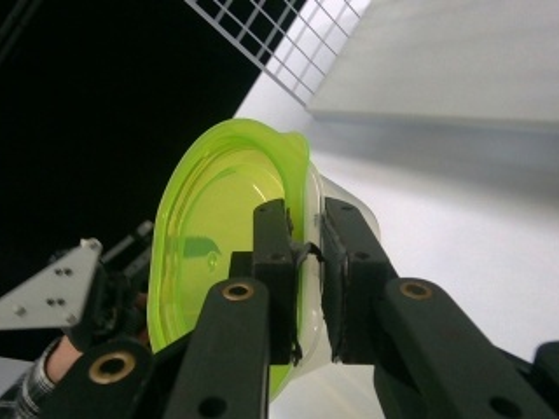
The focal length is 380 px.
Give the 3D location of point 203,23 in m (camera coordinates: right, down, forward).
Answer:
(-0.231, -0.566, 1.145)

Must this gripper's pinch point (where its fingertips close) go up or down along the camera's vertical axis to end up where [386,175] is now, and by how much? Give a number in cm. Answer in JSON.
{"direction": "up", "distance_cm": 3.3}

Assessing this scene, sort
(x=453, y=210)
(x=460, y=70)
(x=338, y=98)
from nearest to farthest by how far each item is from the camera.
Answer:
(x=453, y=210) < (x=460, y=70) < (x=338, y=98)

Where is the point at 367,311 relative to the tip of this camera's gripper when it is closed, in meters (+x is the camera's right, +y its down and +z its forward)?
(0.012, 0.015, -0.034)

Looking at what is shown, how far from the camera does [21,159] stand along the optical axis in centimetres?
101.0

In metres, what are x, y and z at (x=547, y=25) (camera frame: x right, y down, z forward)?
(0.165, -0.113, 0.236)

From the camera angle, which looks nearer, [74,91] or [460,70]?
[460,70]

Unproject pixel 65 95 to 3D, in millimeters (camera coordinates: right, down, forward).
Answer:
(-586, -313, 1019)

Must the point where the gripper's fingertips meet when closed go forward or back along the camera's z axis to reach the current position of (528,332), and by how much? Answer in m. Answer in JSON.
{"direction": "forward", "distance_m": 0.071}

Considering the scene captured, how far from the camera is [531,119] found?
215 mm

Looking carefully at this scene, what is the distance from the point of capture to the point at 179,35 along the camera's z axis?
1.121 m

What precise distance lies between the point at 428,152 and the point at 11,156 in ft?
3.602

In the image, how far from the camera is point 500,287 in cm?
20.1

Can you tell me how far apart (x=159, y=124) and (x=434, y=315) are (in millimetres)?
1212

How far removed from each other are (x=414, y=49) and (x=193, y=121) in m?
0.991

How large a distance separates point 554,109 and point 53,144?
114.7 cm

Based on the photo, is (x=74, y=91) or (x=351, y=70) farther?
(x=74, y=91)

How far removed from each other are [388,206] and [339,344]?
21.4cm

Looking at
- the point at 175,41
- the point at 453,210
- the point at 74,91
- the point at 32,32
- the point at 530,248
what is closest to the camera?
the point at 530,248

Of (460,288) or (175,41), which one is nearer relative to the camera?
(460,288)

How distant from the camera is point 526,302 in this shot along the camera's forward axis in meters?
0.189

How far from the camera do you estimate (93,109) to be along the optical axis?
1.066m

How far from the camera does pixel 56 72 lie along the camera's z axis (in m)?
0.992

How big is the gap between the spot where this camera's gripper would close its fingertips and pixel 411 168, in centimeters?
19.6

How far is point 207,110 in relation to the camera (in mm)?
1227

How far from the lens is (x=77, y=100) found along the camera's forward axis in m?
1.038

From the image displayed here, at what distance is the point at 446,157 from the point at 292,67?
11.91 inches
